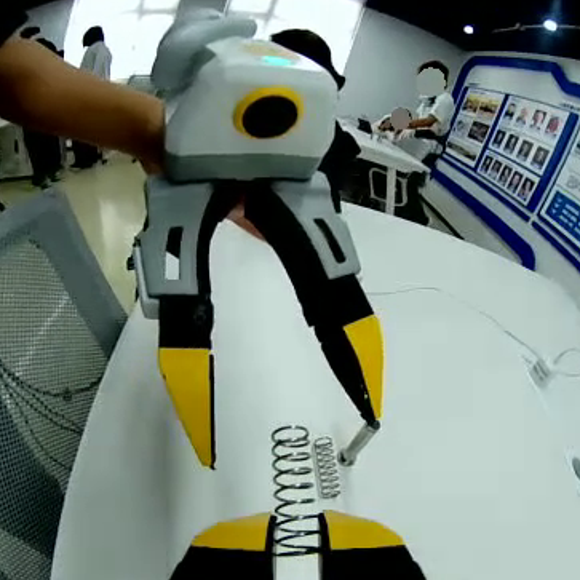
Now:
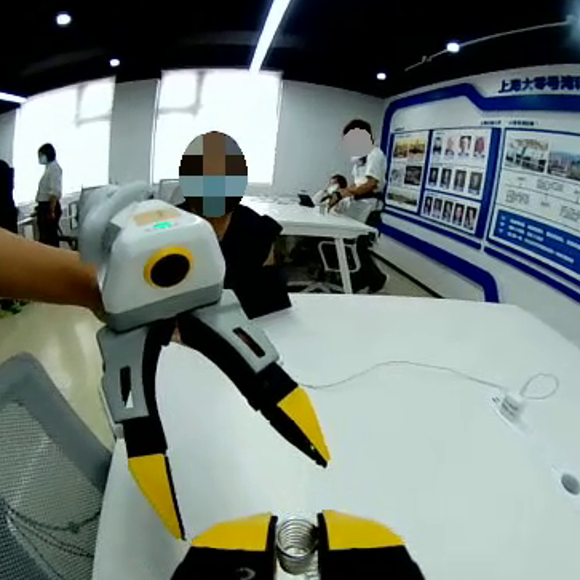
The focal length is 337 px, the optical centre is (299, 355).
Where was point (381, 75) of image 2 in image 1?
[468, 29]
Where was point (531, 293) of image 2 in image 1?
[567, 279]
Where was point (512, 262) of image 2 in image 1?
[556, 245]
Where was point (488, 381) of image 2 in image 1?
[522, 340]
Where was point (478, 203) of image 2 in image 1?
[537, 178]
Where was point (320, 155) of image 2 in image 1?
[389, 87]
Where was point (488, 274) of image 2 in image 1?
[529, 247]
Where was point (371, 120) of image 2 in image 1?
[449, 65]
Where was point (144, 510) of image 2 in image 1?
[152, 381]
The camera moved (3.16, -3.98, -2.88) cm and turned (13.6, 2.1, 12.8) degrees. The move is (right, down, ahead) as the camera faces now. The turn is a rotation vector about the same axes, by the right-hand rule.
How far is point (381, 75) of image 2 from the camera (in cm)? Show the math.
In image 1: (468, 29)
Lens distortion: too large to triangulate
Depth by eye ≈ 309.3 cm
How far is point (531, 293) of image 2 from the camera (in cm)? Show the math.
In image 1: (567, 279)
Lens distortion: too large to triangulate
Depth by eye ≈ 211.9 cm
